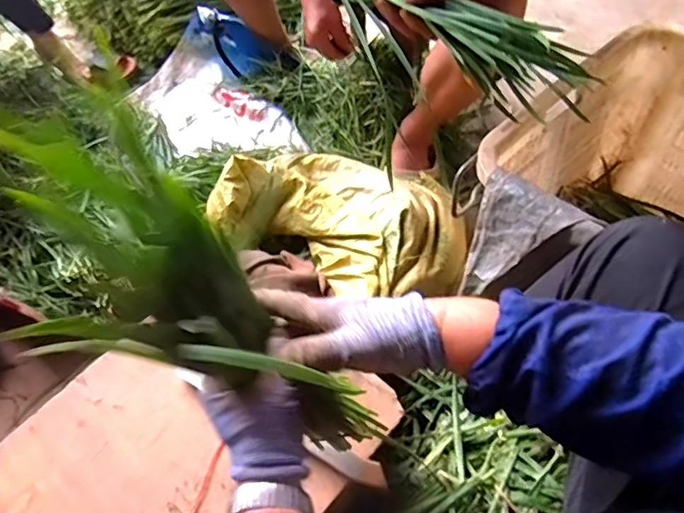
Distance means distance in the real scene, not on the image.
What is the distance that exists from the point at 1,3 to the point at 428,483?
146.8 centimetres

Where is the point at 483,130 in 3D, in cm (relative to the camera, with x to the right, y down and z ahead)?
(33.9, -30.3, 126.0)

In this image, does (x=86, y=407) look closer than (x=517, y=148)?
Yes

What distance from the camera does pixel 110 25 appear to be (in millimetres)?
1467

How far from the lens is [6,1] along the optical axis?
1291 millimetres

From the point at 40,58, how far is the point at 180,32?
0.444 m

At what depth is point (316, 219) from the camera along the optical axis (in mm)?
854

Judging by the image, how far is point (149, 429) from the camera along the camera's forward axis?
2.083 ft

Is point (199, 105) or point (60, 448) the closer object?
point (60, 448)

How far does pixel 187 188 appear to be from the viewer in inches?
43.99

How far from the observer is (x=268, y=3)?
3.995 feet

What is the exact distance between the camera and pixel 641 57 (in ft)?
2.964

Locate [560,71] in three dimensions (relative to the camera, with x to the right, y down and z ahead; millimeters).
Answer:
(245, -208, 589)

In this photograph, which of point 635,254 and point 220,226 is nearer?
point 635,254

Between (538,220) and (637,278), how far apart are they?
190 millimetres

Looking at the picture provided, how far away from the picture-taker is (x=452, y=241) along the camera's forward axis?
0.871 metres

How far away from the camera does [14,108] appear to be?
49.88 inches

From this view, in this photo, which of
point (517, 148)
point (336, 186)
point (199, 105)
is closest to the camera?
point (517, 148)

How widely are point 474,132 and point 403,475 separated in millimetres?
871

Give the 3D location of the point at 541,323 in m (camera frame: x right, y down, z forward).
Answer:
(0.133, 0.045, 0.351)

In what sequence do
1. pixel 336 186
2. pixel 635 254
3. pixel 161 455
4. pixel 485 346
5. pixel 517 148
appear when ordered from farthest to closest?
pixel 336 186 > pixel 517 148 > pixel 161 455 > pixel 635 254 > pixel 485 346

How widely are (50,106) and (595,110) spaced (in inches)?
48.09

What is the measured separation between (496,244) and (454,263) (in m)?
0.153
